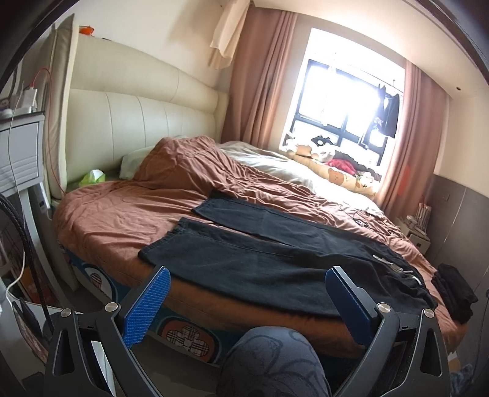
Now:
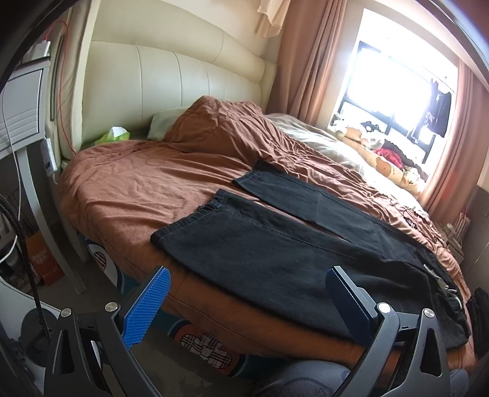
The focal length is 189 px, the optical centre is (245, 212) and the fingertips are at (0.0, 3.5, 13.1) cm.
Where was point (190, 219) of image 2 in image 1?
[162, 240]
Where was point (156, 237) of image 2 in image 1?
[142, 253]
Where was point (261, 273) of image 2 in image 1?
[215, 271]
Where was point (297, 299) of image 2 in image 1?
[242, 285]
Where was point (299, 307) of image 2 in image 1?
[243, 291]
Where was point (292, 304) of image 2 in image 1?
[238, 289]
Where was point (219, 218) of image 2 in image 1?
[183, 238]
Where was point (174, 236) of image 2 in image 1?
[153, 252]
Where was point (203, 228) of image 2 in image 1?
[172, 246]
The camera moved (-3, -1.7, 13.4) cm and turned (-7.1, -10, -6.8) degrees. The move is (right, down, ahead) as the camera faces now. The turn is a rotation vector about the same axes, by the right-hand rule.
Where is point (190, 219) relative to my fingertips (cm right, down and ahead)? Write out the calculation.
Same point in image 1: (162, 240)
Lens distortion: too large to triangulate
Depth ≈ 31.2 cm
Right of the camera ≈ -9.4 cm
Down from the camera ≈ 1.2 cm
From the fingertips = (right, down, depth) - fingertips = (-9.4, 1.2, 31.2) - (0.0, 3.5, 13.1) = (-9.4, -2.3, 18.1) cm
Would closing now pinch that exact spot? no
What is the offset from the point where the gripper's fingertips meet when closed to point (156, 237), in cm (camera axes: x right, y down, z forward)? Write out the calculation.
Same point in image 1: (142, 253)
Lens distortion: too large to triangulate
Depth ≈ 25.1 cm
Right of the camera ≈ -12.8 cm
Down from the camera ≈ 3.7 cm
From the fingertips = (right, down, depth) - fingertips = (-12.8, 3.7, 25.1) - (0.0, 3.5, 13.1) = (-12.8, 0.2, 12.0) cm
Would closing now pinch that exact spot? no
